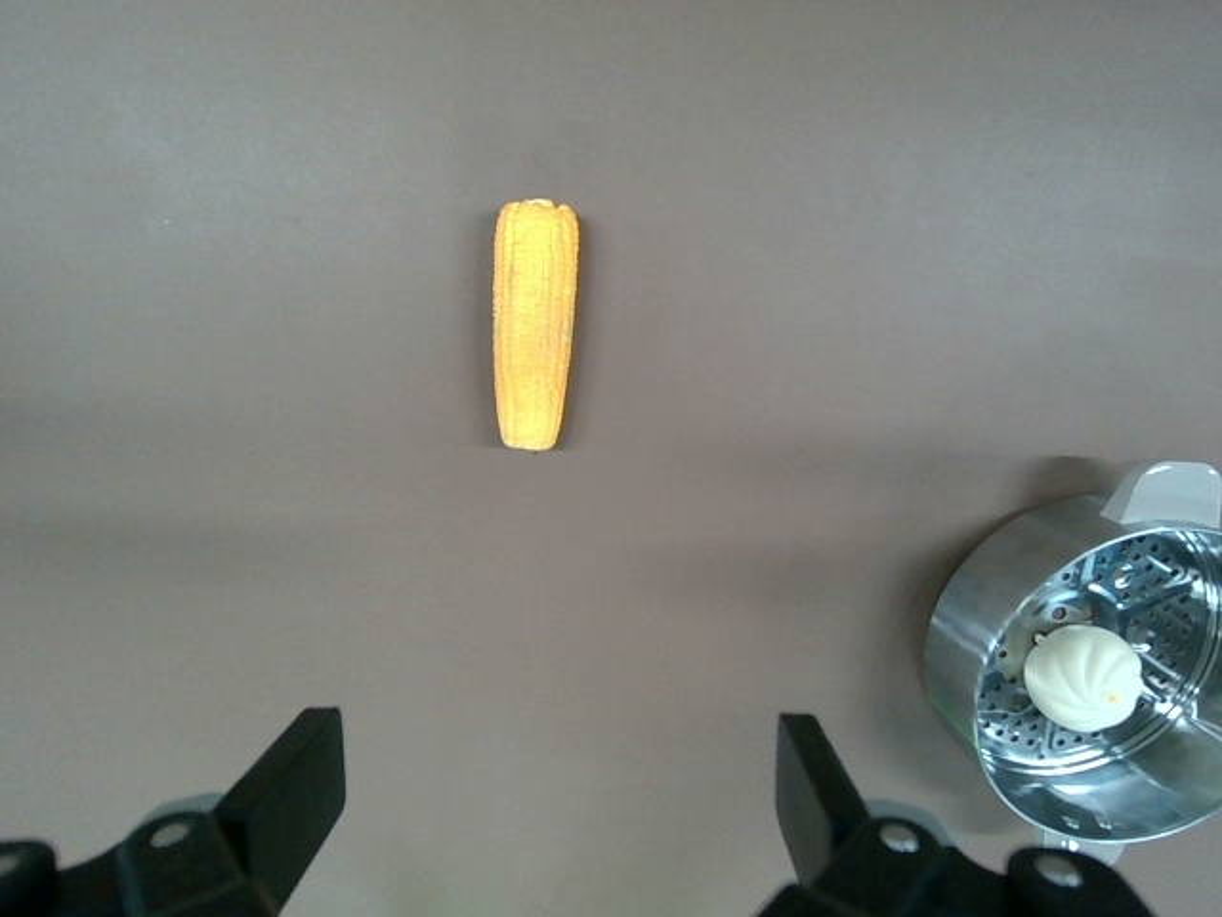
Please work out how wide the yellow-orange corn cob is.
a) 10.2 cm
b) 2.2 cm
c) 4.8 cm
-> c
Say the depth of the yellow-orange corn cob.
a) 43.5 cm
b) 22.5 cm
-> a
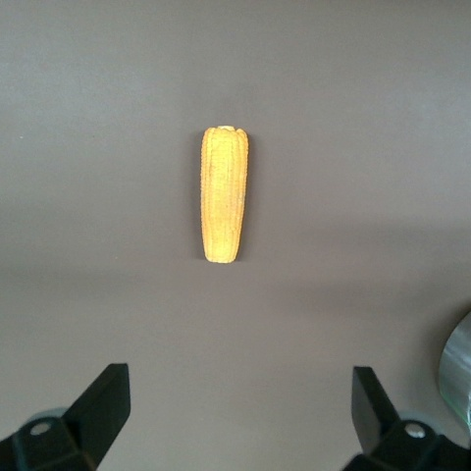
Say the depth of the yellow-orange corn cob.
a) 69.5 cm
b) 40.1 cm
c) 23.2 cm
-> b
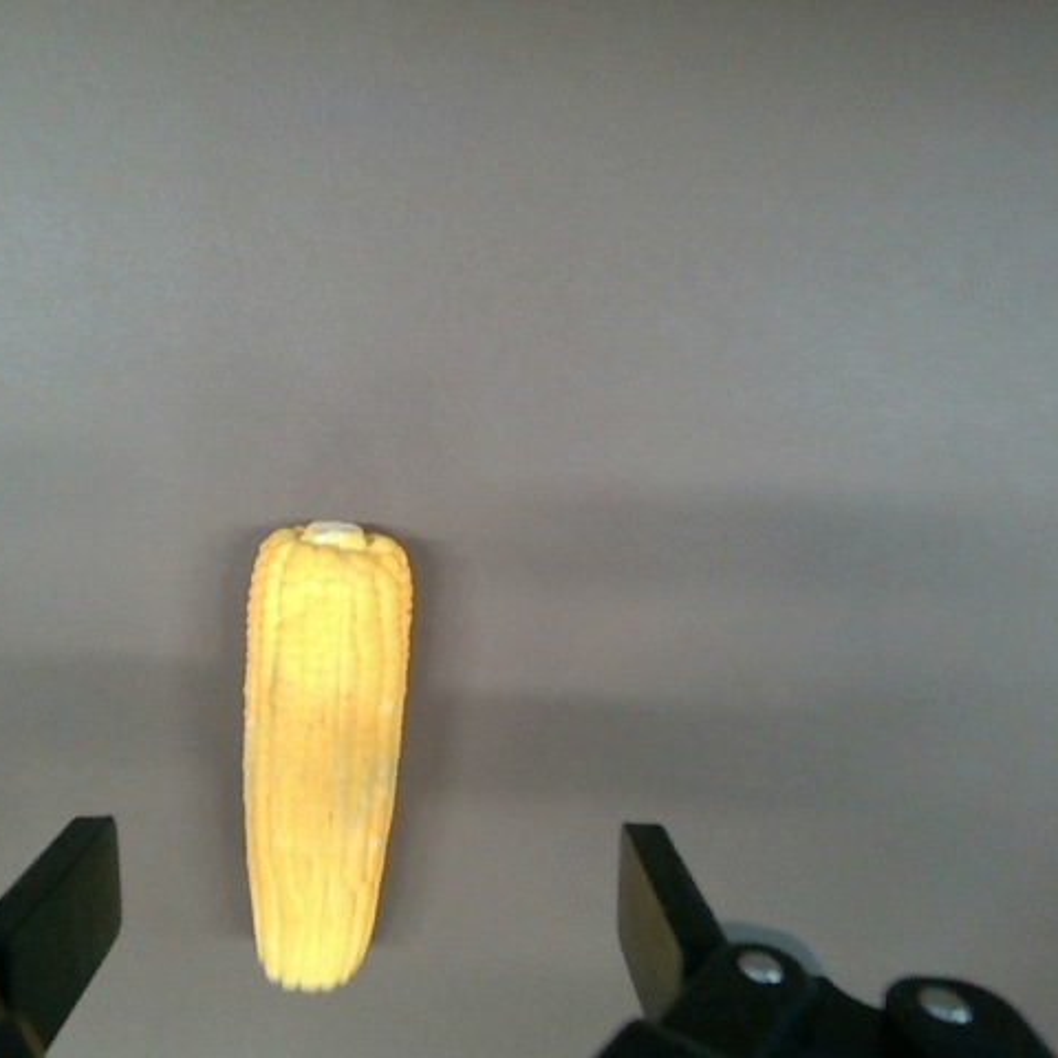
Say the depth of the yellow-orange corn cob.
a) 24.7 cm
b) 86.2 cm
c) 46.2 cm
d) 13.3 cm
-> a
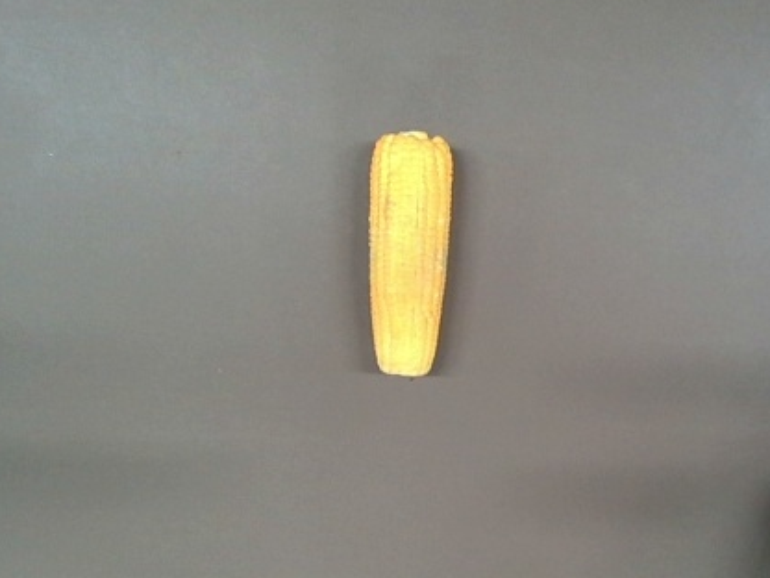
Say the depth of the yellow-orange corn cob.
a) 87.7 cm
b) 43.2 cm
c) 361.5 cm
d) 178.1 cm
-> b
